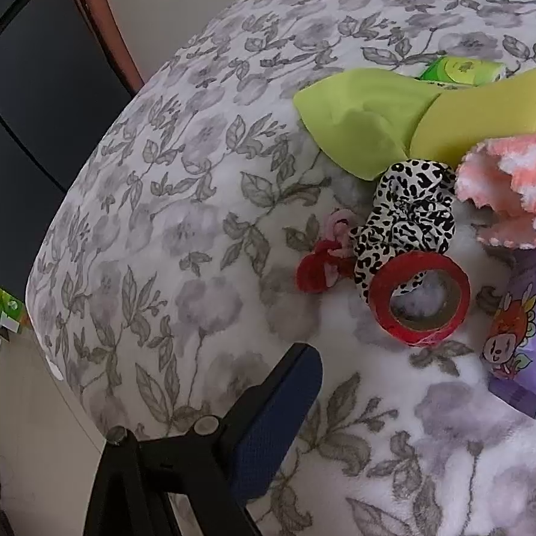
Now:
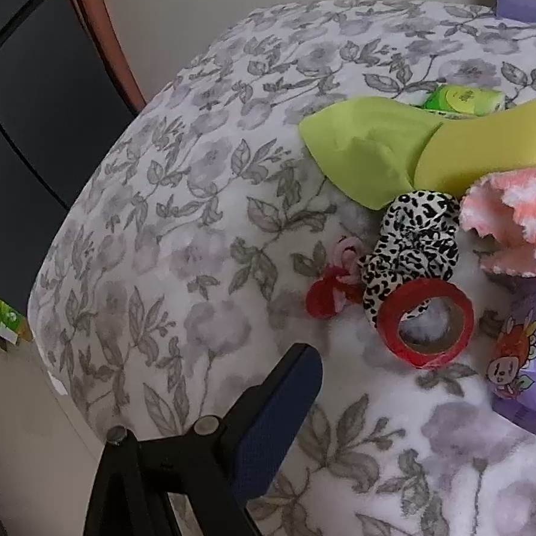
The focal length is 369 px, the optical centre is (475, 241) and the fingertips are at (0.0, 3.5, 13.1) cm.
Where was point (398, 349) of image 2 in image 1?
[390, 325]
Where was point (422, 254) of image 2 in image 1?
[417, 226]
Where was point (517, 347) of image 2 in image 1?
[515, 324]
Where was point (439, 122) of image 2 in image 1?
[437, 92]
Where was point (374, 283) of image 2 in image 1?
[365, 256]
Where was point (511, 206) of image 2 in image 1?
[508, 172]
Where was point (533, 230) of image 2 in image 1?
[532, 198]
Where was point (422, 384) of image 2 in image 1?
[415, 362]
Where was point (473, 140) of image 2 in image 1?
[472, 109]
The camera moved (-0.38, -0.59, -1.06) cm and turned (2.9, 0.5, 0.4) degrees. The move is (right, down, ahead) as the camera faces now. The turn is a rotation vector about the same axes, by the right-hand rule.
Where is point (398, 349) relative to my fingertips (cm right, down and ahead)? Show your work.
In image 1: (390, 325)
Lens distortion: small
Corrected for the turn = (390, 325) rotated by (-2.9, -0.5, -0.4) degrees = (386, 346)
Disparity in x = 386 - 398 = -12 px
Pixels from centre = 386 - 475 = -89 px
Depth = (focal length * move right - pixels from centre * move ahead) / disparity = (369 * (-0.38) - (-89) * (-1.06)) / (-12) = (-140.22 - 94.34) / (-12) = -234.56 / (-12) = 19.5 cm
Right of the camera ≈ -4.2 cm
Down from the camera ≈ 5.9 cm
From the fingertips = (right, down, depth) - fingertips = (-4.2, 5.9, 19.5) - (0.0, 3.5, 13.1) = (-4.2, 2.4, 6.4) cm
Between the fingers? no
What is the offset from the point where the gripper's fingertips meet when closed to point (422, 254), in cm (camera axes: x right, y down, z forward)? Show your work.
In image 1: (417, 226)
Lens distortion: small
Corrected for the turn = (417, 226) rotated by (-2.9, -0.5, -0.4) degrees = (414, 245)
Disparity in y = 245 - 254 = -9 px, too small to triangulate
Depth ≈ 23.4 cm
Right of the camera = (x - centre x) * depth / focal length = (422 - 475) * 23.4 / 369 = -3.4 cm
Down from the camera = (y - centre y) * depth / focal length = (254 - 241) * 23.4 / 369 = 0.8 cm
From the fingertips = (right, down, depth) - fingertips = (-3.4, 0.8, 23.4) - (0.0, 3.5, 13.1) = (-3.4, -2.7, 10.3) cm
Between the fingers? no
